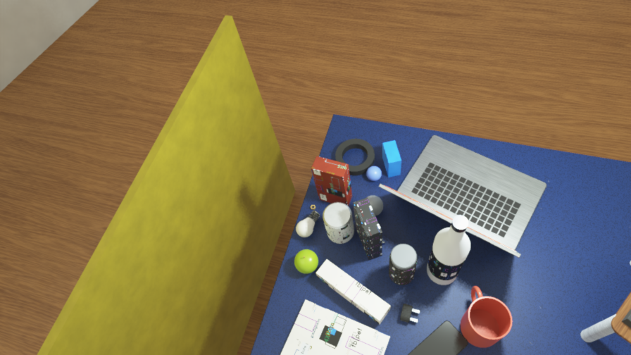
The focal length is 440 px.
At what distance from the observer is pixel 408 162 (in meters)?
1.281

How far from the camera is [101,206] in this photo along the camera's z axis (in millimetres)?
2135

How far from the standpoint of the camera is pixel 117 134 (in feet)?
7.710

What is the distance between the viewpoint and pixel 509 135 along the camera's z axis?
6.672 feet

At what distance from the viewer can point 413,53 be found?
92.87 inches

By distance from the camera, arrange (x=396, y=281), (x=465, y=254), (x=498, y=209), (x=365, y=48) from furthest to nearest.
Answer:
(x=365, y=48) → (x=498, y=209) → (x=396, y=281) → (x=465, y=254)

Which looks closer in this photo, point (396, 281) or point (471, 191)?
point (396, 281)

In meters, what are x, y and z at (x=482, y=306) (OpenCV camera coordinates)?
(0.391, 0.303, 1.029)

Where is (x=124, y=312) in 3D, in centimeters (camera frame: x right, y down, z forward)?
(-42.5, 30.0, 97.5)

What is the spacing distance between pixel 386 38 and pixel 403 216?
153.0 cm

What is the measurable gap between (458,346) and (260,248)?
2.989 ft

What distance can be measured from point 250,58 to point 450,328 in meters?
1.927

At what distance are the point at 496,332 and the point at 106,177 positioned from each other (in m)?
1.937

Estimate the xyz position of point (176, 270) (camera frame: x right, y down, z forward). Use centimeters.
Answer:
(-36.6, 24.3, 115.3)

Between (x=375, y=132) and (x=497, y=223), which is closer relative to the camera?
(x=497, y=223)

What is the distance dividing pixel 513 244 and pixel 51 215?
2071 mm

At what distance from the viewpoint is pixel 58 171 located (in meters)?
2.279

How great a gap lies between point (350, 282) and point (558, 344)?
490 mm

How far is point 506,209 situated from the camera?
1157 mm

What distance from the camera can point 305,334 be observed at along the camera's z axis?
42.04 inches

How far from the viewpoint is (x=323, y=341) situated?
1054 mm

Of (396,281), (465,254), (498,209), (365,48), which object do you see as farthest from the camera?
(365,48)
